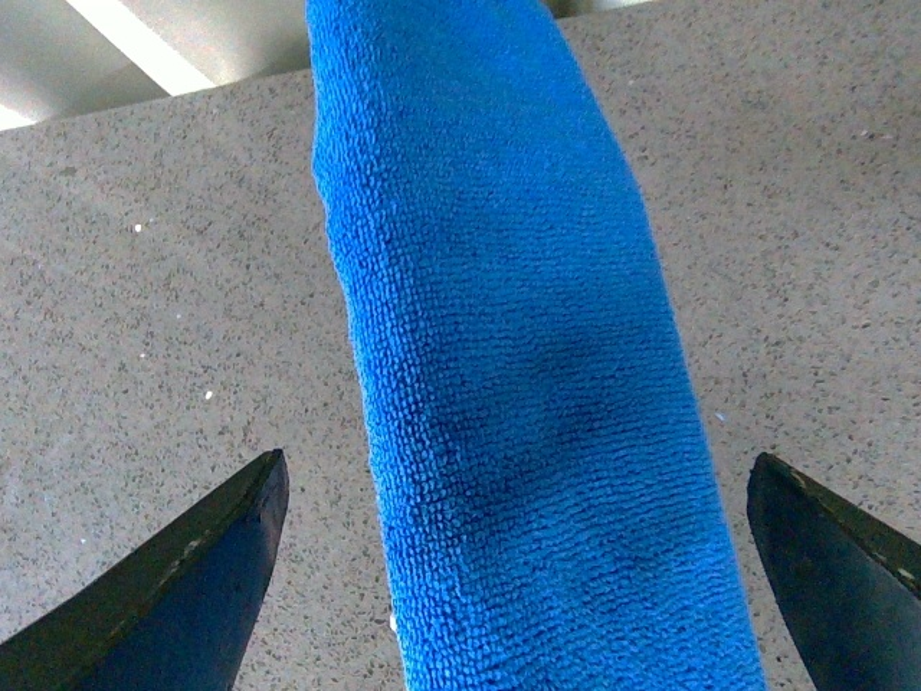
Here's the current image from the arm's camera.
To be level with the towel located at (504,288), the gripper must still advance 56 millimetres.
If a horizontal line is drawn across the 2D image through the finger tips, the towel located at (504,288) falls above it.
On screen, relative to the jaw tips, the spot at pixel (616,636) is lower.
